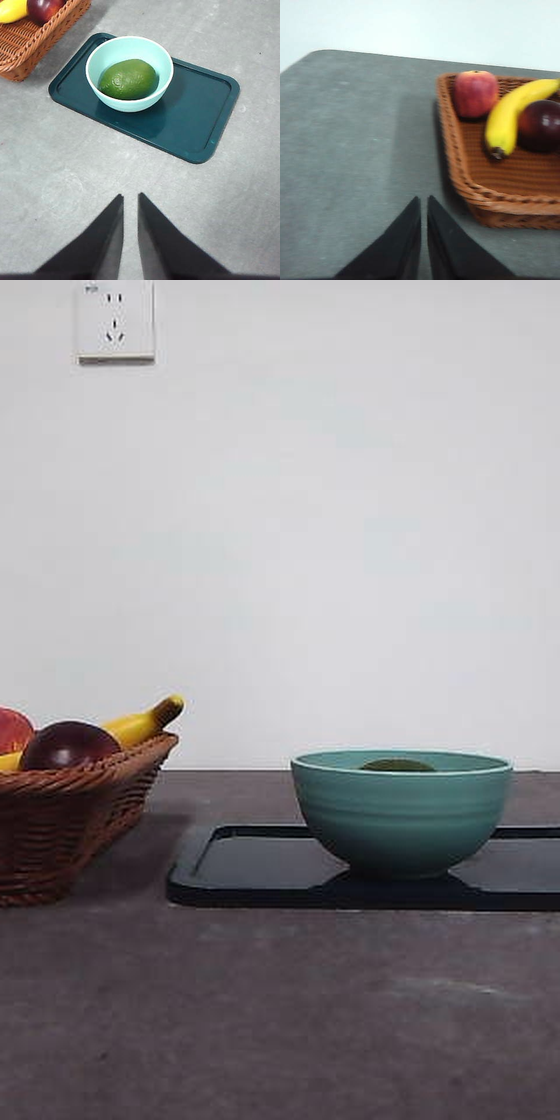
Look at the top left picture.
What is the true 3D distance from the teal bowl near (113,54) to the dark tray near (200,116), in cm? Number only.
15.9
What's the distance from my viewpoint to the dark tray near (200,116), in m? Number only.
0.393
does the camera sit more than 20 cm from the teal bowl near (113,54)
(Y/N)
Y
